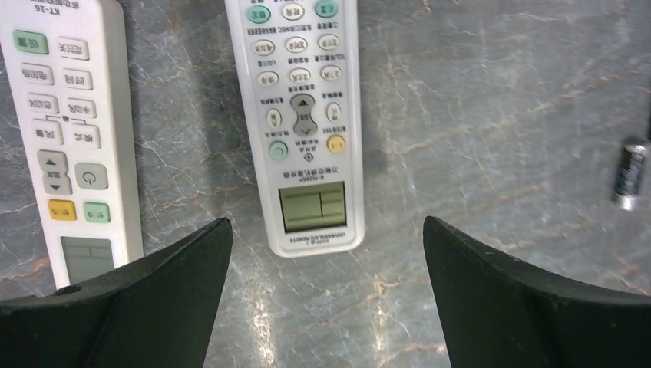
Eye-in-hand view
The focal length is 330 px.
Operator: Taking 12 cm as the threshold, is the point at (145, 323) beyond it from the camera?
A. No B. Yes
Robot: A.
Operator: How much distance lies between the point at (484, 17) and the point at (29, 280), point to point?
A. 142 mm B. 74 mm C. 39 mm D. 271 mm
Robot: D.
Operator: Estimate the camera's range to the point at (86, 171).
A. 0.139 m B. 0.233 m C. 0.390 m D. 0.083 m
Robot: A.
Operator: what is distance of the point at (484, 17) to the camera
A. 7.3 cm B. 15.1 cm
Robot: B.
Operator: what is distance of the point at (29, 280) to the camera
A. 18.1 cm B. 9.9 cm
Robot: A.
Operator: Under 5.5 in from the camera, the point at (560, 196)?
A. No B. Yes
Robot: A.
